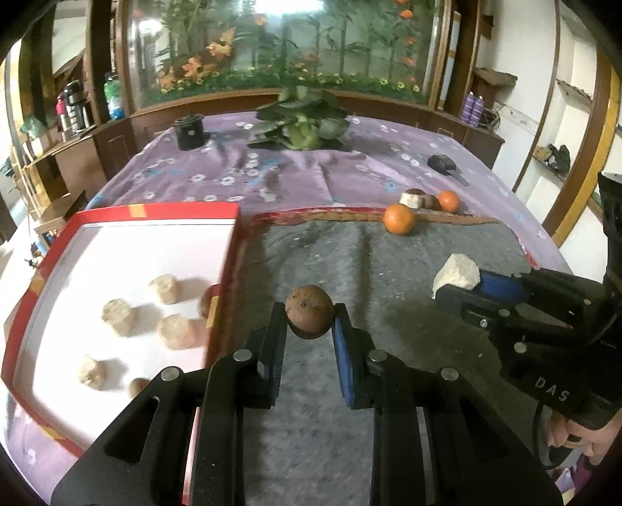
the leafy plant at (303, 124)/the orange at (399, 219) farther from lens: The leafy plant
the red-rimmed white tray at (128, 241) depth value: 222 mm
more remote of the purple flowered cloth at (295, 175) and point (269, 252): The purple flowered cloth at (295, 175)
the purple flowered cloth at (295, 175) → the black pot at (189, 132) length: 251 mm
